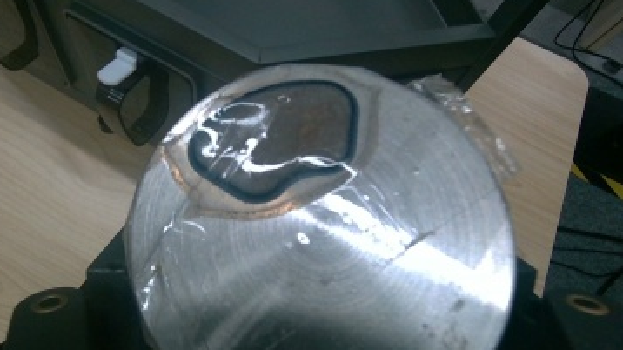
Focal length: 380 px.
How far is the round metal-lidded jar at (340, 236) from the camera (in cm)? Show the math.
True span ≈ 7.4 cm
Edges: (124, 236), (512, 236)
Span in the image = 512 - 124 = 388 px
Distance from the camera = focal length × true span / span in the image = 380 × 7.4 / 388 = 7.2 cm
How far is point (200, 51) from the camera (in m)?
0.176
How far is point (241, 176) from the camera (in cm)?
7.6
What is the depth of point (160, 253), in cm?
7.3
